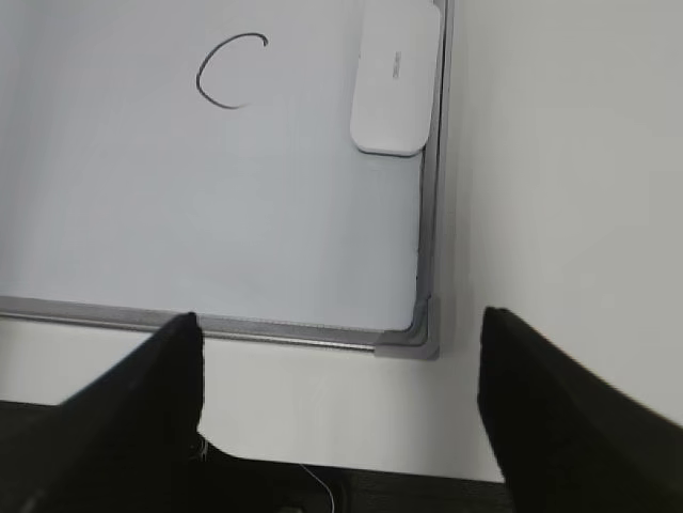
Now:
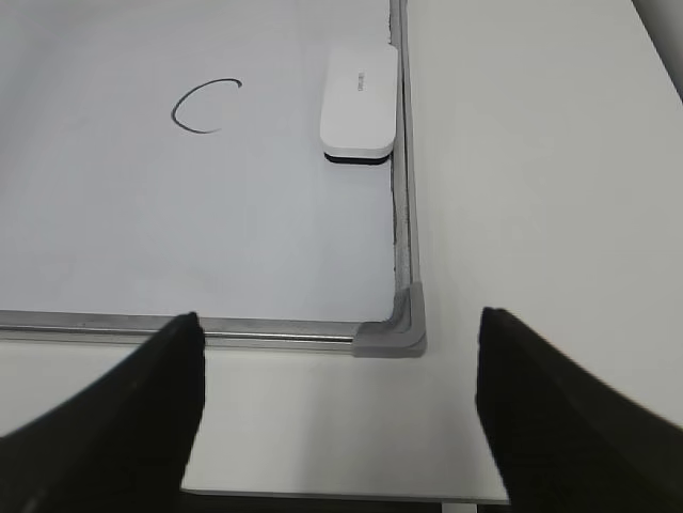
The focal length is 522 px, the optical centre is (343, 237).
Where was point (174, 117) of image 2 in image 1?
[199, 85]
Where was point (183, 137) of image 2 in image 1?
[208, 112]
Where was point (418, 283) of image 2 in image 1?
[437, 297]
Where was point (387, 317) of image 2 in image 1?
[406, 327]
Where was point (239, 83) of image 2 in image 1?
[265, 41]
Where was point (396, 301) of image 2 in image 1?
[415, 312]
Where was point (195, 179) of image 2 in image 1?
[227, 166]
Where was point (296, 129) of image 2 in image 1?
[325, 106]
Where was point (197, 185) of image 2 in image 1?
[230, 174]
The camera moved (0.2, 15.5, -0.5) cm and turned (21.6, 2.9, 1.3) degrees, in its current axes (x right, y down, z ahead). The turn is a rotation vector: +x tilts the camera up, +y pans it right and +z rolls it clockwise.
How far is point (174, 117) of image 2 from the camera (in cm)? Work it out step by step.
Match in image 1: (199, 85)
Lens distortion: small
Corrected for the turn = (199, 85) rotated by (-21.6, -2.9, -1.3) degrees = (174, 289)
Shift in y = 289 - 117 = 172 px
Pixels from centre = 289 - 237 = 52 px
Depth = (focal length * move down - pixels from centre * move ahead) / shift = (522 * 15.5 - 52 * (-0.5)) / 172 = (8091 - (-26)) / 172 = 8117 / 172 = 47.2 cm
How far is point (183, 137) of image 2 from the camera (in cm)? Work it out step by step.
Match in image 1: (208, 112)
Lens distortion: small
Corrected for the turn = (208, 112) rotated by (-21.6, -2.9, -1.3) degrees = (181, 315)
Shift in y = 315 - 137 = 178 px
Pixels from centre = 315 - 237 = 78 px
Depth = (focal length * move down - pixels from centre * move ahead) / shift = (522 * 15.5 - 78 * (-0.5)) / 178 = (8091 - (-39)) / 178 = 8130 / 178 = 45.7 cm
